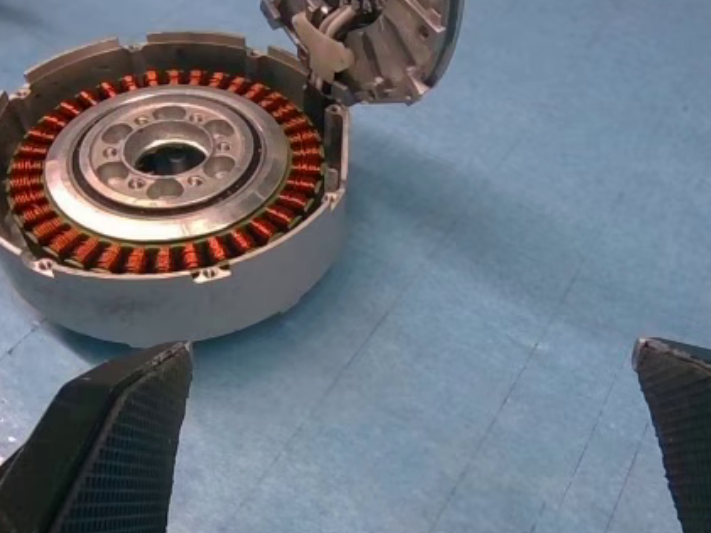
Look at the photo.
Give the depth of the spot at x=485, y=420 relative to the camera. around 17.4 cm
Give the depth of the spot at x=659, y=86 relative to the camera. around 29.1 cm
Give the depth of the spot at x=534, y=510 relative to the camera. around 16.0 cm
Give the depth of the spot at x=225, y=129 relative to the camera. around 19.4 cm
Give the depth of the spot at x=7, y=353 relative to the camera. around 17.3 cm
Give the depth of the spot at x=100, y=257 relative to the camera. around 16.4 cm
